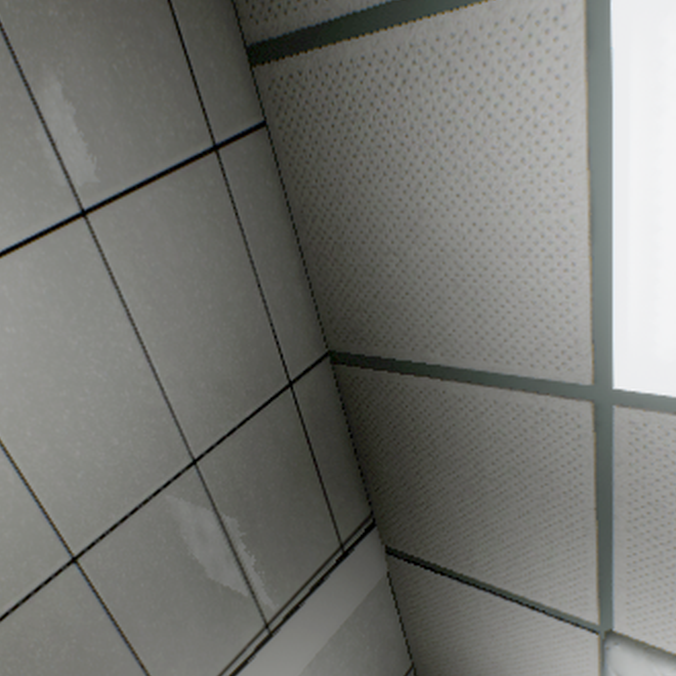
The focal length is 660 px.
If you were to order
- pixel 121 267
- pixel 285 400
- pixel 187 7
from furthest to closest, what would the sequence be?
pixel 285 400 → pixel 187 7 → pixel 121 267

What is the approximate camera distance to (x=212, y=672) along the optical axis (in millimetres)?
2181

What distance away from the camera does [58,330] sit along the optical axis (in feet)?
5.48

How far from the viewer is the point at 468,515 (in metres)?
2.44

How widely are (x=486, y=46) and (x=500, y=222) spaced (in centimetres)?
40

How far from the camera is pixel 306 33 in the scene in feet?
6.39

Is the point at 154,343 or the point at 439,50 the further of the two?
the point at 154,343

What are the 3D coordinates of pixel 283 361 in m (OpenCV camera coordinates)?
(-0.20, 0.10, 2.33)

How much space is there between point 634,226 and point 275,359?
1147mm

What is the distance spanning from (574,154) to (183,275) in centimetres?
106

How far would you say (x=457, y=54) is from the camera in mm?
1712

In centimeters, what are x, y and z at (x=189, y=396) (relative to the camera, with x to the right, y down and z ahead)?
(-47, 19, 202)

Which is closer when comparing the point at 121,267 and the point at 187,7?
the point at 121,267

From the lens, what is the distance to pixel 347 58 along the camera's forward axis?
1.89 metres

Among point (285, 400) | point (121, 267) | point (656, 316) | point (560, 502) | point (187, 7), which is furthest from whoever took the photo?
point (285, 400)

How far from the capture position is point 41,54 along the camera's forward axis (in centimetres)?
162

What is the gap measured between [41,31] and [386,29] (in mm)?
819

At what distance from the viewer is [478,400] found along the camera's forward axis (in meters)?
2.16

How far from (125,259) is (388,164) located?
30.3 inches

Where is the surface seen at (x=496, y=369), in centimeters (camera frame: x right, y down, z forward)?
(47, 11, 206)

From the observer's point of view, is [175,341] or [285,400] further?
[285,400]

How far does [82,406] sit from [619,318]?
1410 millimetres

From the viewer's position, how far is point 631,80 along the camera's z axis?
59.9 inches
